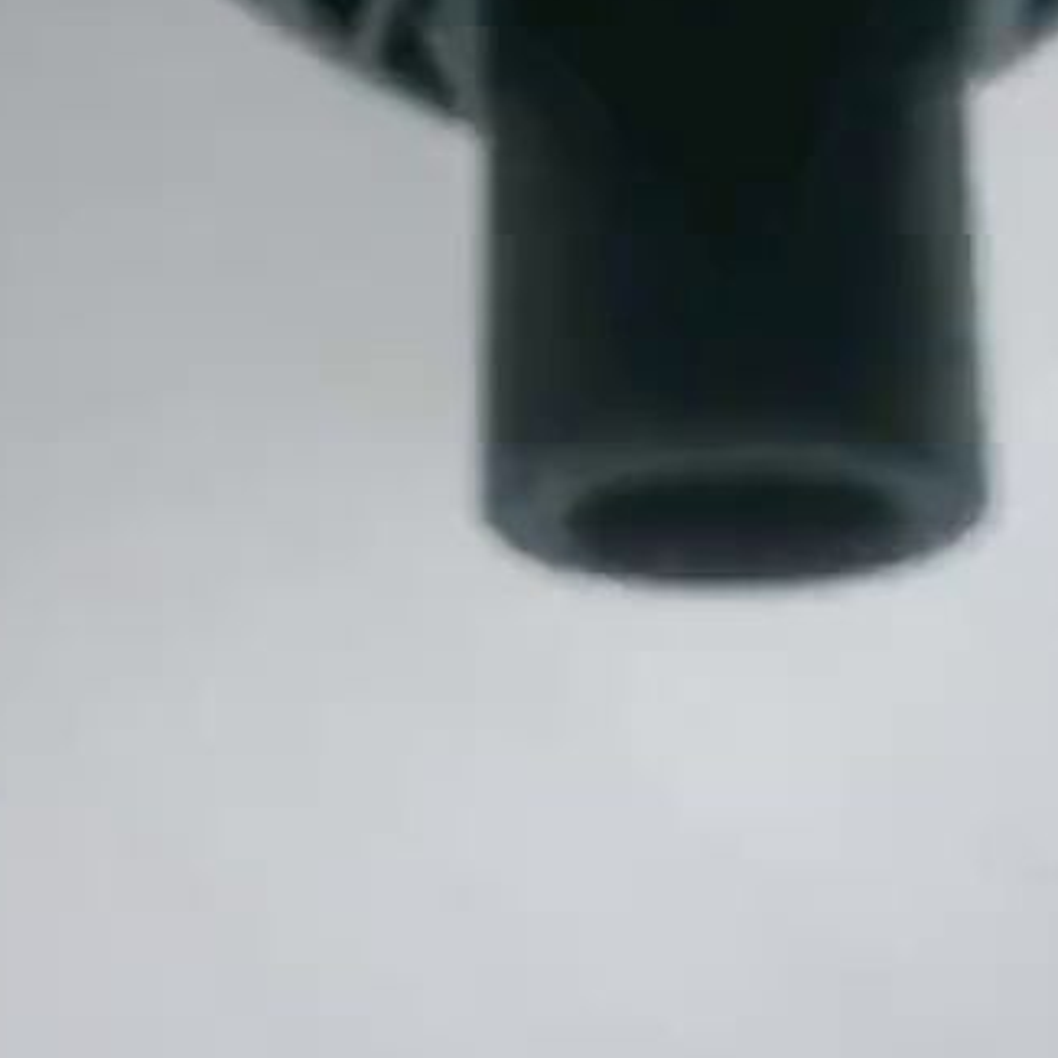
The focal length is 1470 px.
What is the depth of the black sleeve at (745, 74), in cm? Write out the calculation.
Real size ≈ 2.8 cm
Edge pixels: (485, 81), (970, 68)
Size in the image = √((970 − 485)² + (81 − 68)²) = 485 px
Distance = focal length × real size ÷ size in the image = 1470 × 2.8 ÷ 485 = 8.5 cm
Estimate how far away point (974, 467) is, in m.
0.08
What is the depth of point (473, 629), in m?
0.17
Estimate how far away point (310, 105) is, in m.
0.19
